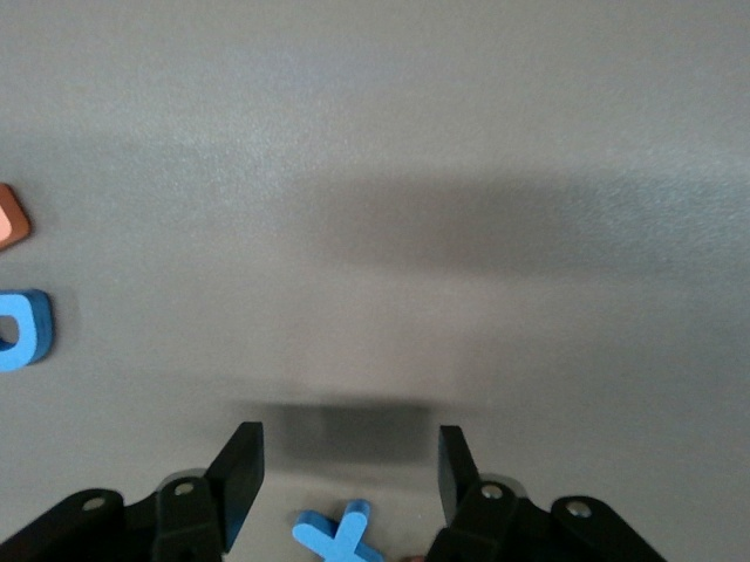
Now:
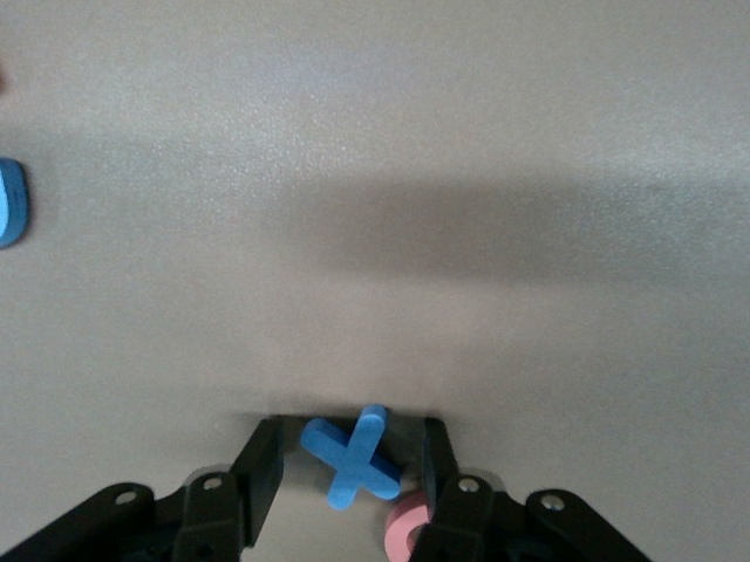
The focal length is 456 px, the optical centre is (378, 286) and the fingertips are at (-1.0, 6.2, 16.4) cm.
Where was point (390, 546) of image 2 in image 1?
out of view
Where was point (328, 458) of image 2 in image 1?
[316, 548]
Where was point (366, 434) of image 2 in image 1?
[351, 527]
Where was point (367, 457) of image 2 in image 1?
[352, 547]
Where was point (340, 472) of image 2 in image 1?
[327, 559]
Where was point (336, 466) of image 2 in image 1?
[324, 555]
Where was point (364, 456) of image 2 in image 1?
[349, 547]
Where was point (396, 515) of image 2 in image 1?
out of view
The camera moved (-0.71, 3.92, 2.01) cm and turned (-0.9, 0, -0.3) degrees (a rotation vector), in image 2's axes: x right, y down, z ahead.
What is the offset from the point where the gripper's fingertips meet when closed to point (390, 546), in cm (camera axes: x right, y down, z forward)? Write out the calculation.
In image 1: out of view, so can't triangulate
Estimated depth ~ 15.5 cm
Right of the camera = (x - centre x) * depth / focal length = (390 - 378) * 15.5 / 456 = 0.4 cm
Down from the camera = (y - centre y) * depth / focal length = (546 - 286) * 15.5 / 456 = 8.8 cm
Offset = (right, down, depth) - fingertips = (0.4, 8.8, 15.5) - (-1.0, 6.2, 16.4) = (1.4, 2.6, -0.9) cm
Between the fingers? no
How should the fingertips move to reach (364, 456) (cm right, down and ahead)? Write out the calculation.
In image 1: (349, 547)
Lens distortion: small
With the camera's turn undone = (349, 547) rotated by (0.9, 0, 0.3) degrees = (348, 537)
Disparity in y = 537 - 456 = 81 px
Pixels from centre = 537 - 286 = 251 px
Depth = (focal length * move down - pixels from centre * move ahead) / disparity = (456 * 3.92 - 251 * 2.01) / 81 = (1787.52 - 504.51) / 81 = 1283.01 / 81 = 15.8 cm
Right of the camera = (x - centre x) * depth / focal length = (364 - 378) * 15.8 / 456 = -0.5 cm
Down from the camera = (y - centre y) * depth / focal length = (456 - 286) * 15.8 / 456 = 5.9 cm
Offset = (right, down, depth) - fingertips = (-0.5, 5.9, 15.8) - (-1.0, 6.2, 16.4) = (0.5, -0.3, -0.6) cm
Between the fingers? yes
